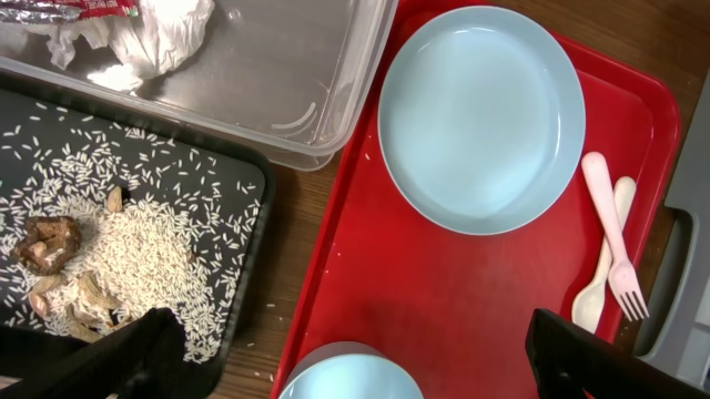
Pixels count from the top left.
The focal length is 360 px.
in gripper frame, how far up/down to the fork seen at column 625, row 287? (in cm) 14.7cm down
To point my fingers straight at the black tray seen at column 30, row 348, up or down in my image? down
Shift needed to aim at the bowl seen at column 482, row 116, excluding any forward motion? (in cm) 10.9cm right, then 0.0cm up
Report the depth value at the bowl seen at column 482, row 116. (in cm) 31.2cm
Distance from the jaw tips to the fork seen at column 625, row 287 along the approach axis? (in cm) 19.3cm
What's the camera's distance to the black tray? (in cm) 25.5cm
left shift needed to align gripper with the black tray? yes
